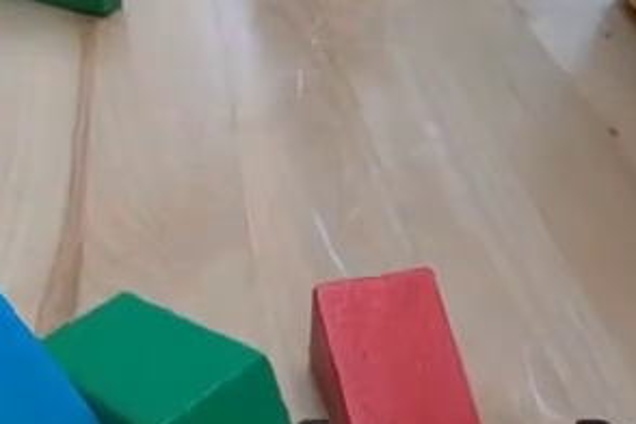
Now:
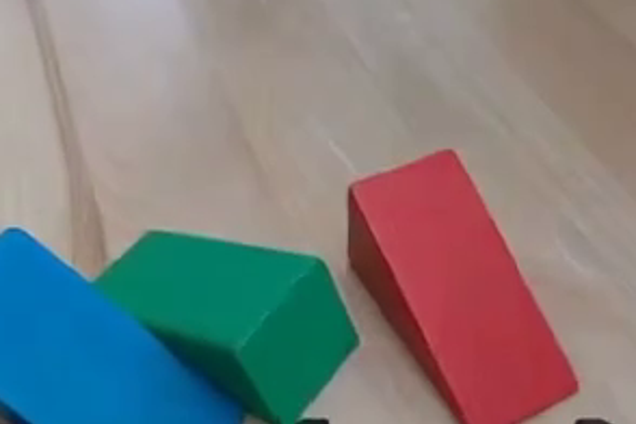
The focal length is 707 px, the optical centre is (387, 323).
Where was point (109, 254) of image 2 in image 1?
[77, 309]
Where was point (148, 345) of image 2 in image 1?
[79, 412]
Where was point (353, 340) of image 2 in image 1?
out of view
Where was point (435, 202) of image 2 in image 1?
[400, 319]
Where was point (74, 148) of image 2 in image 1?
[79, 200]
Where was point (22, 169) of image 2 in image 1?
[23, 212]
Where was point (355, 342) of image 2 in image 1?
out of view
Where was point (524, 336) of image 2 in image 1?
out of view
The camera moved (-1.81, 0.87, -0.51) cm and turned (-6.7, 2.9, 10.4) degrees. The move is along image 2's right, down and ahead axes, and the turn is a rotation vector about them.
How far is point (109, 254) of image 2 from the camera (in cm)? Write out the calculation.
Match in image 1: (77, 309)
Lens distortion: small
Corrected for the turn = (77, 309) rotated by (6.7, -2.9, -10.4) degrees = (27, 286)
Shift in x = 27 - 109 = -82 px
Pixels from centre = 27 - 387 = -360 px
Depth = (focal length * move right - pixels from centre * move ahead) / shift = (707 * (-1.81) - (-360) * (-0.51)) / (-82) = (-1279.67 - 183.6) / (-82) = -1463.27 / (-82) = 17.8 cm
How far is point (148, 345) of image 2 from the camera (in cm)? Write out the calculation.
Match in image 1: (79, 412)
Lens distortion: small
Corrected for the turn = (79, 412) rotated by (6.7, -2.9, -10.4) degrees = (54, 388)
Shift in x = 54 - 148 = -94 px
Pixels from centre = 54 - 387 = -333 px
Depth = (focal length * move right - pixels from centre * move ahead) / shift = (707 * (-1.81) - (-333) * (-0.51)) / (-94) = (-1279.67 - 169.83) / (-94) = -1449.5 / (-94) = 15.4 cm
